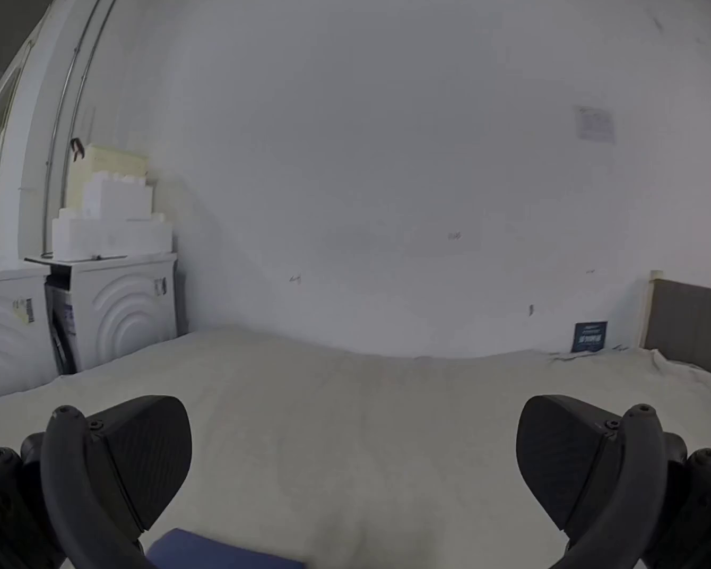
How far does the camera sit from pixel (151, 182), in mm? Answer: 1377
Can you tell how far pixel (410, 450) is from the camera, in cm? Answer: 57
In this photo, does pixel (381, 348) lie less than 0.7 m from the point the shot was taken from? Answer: no
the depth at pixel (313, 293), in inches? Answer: 49
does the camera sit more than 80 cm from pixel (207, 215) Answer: yes
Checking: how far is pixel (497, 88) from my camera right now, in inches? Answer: 38
